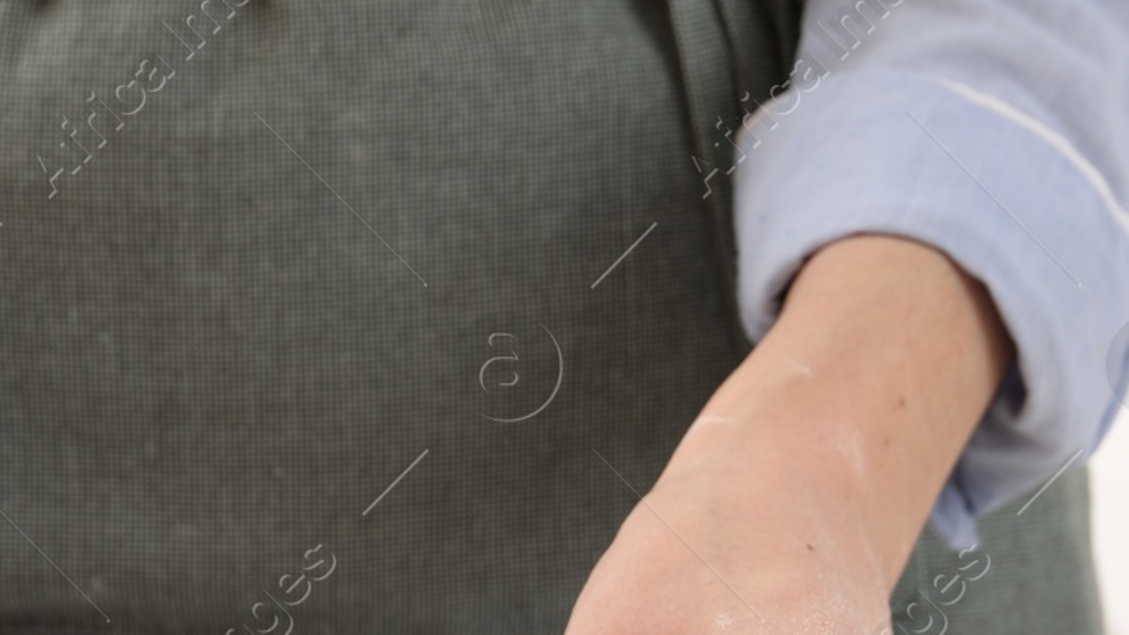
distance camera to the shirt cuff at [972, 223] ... 0.78 meters
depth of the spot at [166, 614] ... 0.88 meters
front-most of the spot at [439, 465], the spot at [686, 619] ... the spot at [686, 619]
